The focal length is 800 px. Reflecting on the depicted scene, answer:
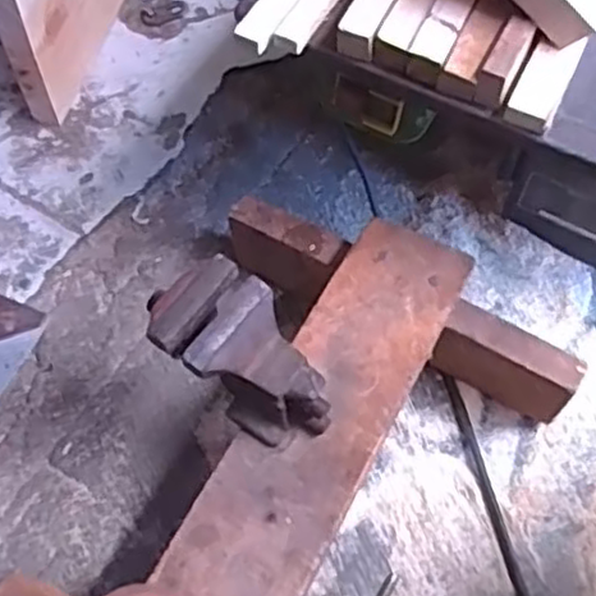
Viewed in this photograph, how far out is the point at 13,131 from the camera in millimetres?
719

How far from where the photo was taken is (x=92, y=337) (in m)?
0.647

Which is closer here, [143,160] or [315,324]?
[315,324]

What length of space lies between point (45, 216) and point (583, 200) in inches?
17.28

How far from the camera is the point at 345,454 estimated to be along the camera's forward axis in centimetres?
48.9

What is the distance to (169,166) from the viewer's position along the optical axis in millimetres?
708

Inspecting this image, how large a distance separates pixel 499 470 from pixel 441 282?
157 mm

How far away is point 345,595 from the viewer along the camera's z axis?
563 mm

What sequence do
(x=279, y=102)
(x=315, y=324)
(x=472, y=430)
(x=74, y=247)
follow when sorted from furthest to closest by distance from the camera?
1. (x=279, y=102)
2. (x=74, y=247)
3. (x=472, y=430)
4. (x=315, y=324)

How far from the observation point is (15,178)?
0.698 m

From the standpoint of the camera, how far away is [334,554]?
0.573 meters

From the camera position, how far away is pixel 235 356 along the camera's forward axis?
0.442 m

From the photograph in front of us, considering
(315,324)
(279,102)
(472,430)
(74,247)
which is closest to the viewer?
(315,324)

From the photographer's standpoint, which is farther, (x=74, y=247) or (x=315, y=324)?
(x=74, y=247)

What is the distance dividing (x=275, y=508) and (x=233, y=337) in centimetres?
10.9

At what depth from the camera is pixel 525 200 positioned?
2.112ft

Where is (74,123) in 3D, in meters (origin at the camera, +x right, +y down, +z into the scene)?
(-0.201, -0.159, 0.723)

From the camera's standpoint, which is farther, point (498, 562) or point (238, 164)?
point (238, 164)

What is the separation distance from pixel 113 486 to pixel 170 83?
365 millimetres

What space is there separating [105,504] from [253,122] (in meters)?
0.361

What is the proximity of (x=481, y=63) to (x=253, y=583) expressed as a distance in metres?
0.314

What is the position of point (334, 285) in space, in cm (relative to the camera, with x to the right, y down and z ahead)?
(2.4, -0.9, 53.4)

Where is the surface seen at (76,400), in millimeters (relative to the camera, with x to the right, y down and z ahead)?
(-168, 77, 626)
